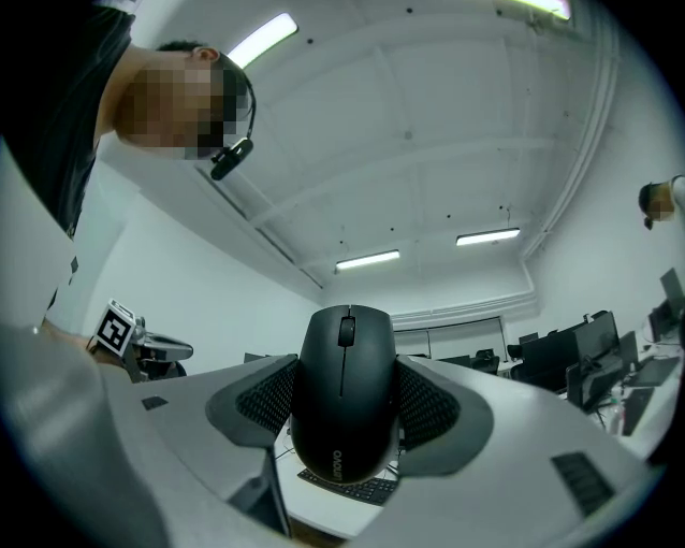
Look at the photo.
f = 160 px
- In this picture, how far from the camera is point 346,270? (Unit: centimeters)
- Around 427 cm.
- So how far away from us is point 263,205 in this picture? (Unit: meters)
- Around 2.68 m.
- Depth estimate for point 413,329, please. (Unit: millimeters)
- Around 3715 mm.
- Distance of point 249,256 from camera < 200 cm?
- No.
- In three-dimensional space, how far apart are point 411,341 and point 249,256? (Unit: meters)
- Around 4.04 m.
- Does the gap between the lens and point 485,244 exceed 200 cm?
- Yes.
